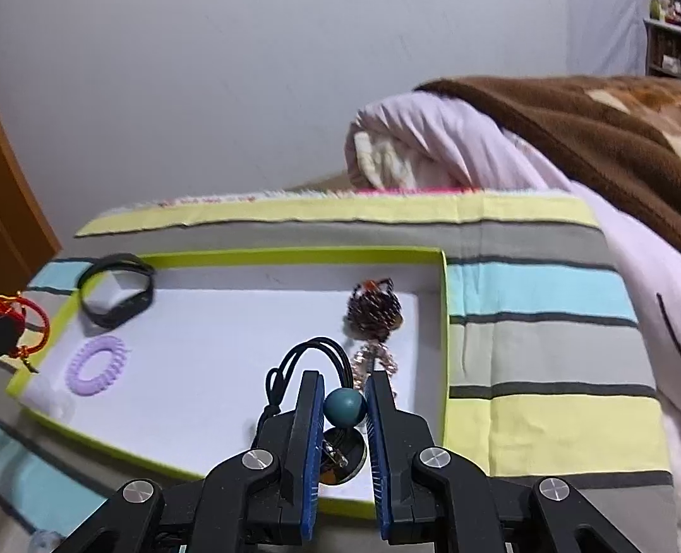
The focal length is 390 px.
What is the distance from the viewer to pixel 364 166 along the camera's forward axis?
2.002 feet

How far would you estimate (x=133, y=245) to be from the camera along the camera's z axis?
0.37 meters

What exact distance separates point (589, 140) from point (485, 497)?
0.52 m

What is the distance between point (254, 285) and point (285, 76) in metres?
1.06

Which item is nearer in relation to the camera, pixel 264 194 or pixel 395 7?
pixel 264 194

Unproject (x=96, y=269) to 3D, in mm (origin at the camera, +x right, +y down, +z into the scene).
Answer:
(-180, -6, 246)

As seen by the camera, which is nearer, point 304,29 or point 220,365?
point 220,365

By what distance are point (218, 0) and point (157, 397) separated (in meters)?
1.16

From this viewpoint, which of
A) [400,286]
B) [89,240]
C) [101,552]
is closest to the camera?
[101,552]

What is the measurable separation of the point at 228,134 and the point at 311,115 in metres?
0.28

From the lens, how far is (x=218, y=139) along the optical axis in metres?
1.17

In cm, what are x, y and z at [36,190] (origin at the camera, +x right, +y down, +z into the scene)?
(-108.3, -31.6, 104.8)

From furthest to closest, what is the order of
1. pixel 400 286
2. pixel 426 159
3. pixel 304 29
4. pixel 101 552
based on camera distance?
1. pixel 304 29
2. pixel 426 159
3. pixel 400 286
4. pixel 101 552

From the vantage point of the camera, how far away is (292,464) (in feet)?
0.24

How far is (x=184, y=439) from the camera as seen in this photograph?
7.45 inches

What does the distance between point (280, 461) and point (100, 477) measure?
0.18 meters

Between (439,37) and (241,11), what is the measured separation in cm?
67.4

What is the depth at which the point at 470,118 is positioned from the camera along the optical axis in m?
0.47

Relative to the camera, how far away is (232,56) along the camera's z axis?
1.03 m

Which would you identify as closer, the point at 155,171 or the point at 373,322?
the point at 373,322

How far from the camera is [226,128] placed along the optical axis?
1163 mm

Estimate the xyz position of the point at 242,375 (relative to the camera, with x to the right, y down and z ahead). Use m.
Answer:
(-0.057, 0.058, 0.219)

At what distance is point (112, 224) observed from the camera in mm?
426
